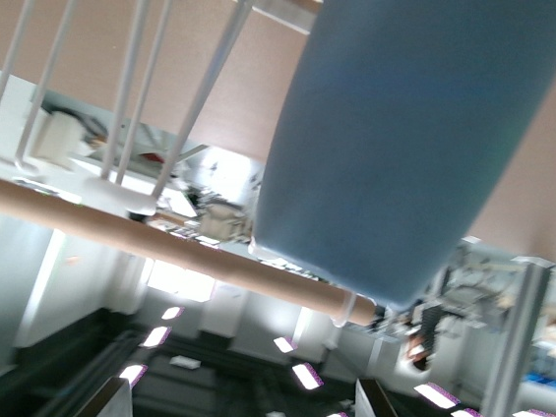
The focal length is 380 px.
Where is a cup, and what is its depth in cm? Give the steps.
Position in the image: (404, 148)
Opposite edges: (298, 63), (506, 165)
Apparent size = sqrt((506 - 298)^2 + (165 - 63)^2) = 232 px
Real size: about 7.8 cm
Distance from the camera = focal length * real size / apparent size = 380 * 7.8 / 232 = 12.8 cm
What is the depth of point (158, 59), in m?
0.363
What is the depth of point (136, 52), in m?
0.136
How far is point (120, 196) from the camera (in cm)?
16.4
